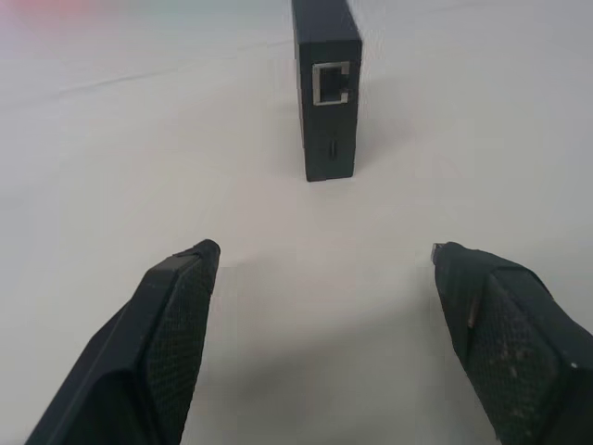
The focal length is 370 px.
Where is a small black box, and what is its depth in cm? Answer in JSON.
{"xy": [328, 42], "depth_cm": 10.9}
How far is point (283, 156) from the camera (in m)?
0.16
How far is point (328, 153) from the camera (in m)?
0.14
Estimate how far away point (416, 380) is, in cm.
8.9
